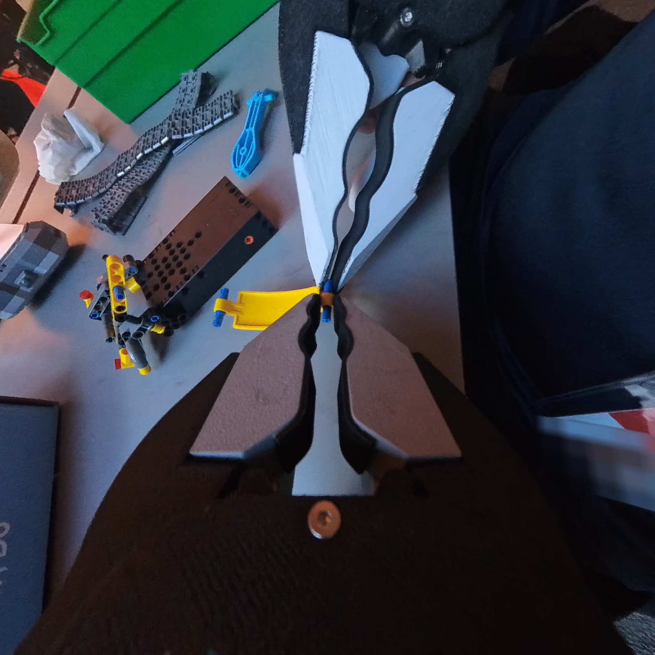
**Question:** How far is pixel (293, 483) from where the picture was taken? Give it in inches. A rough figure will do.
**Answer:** 6 in

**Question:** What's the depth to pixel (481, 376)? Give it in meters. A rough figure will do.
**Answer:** 0.20 m

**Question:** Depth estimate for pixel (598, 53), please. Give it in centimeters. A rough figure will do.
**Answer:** 40 cm

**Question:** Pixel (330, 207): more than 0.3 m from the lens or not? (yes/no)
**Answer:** no

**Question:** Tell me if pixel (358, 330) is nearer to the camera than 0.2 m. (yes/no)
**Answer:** yes

